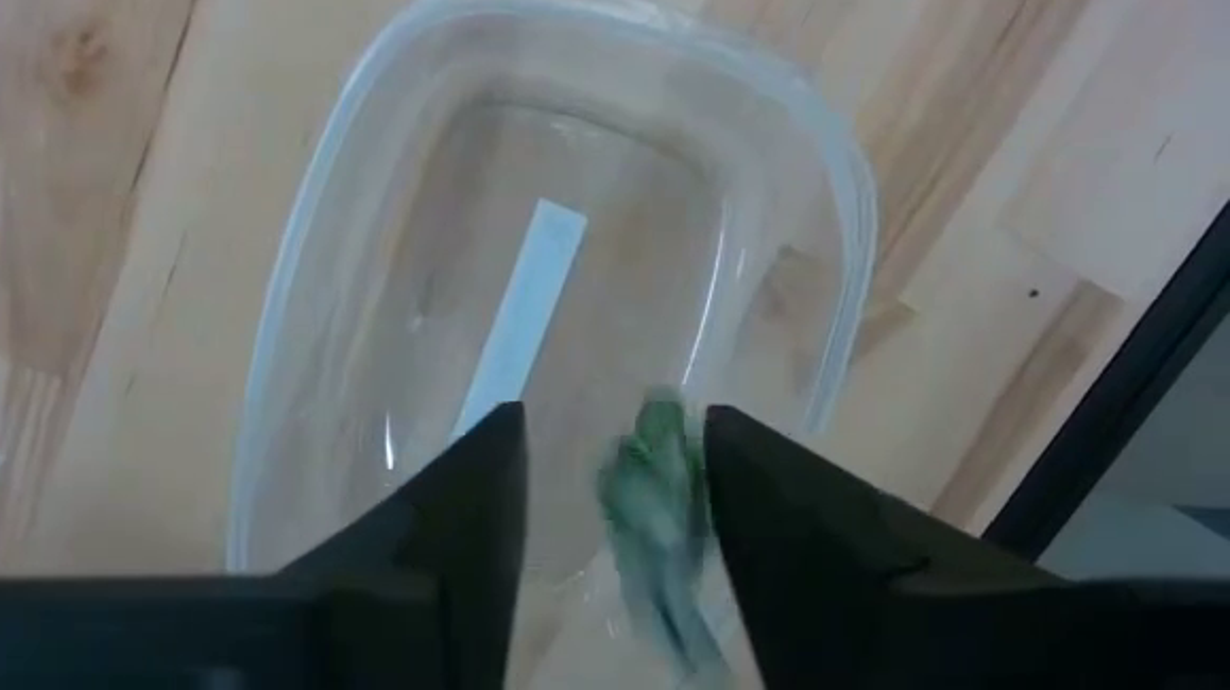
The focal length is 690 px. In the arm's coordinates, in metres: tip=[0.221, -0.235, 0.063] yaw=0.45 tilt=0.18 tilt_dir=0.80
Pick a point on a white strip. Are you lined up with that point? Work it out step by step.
White strip: at (557, 226)
Spot straight below the gripper: (550, 314)
Error right in the image ≈ 0.002 m
Error up in the image ≈ 0.023 m
Image right, in the arm's axes = (cos(yaw), sin(yaw)) = (cos(0.45), sin(0.45)) = (0.900, 0.435)
Image up, in the arm's axes = (-sin(yaw), cos(yaw)) = (-0.435, 0.900)
Move = error right × image right + error up × image up = 0.002 × (0.900, 0.435) + 0.023 × (-0.435, 0.900) = (-0.008, 0.022) m
Goal = tip + move = (0.221, -0.235) + (-0.008, 0.022) = (0.213, -0.213) m
Distance to move = √((-0.008)² + 0.022²) = 0.023 m
Lined up (within 0.02 m)? 0.023 ≥ 0.02, so no
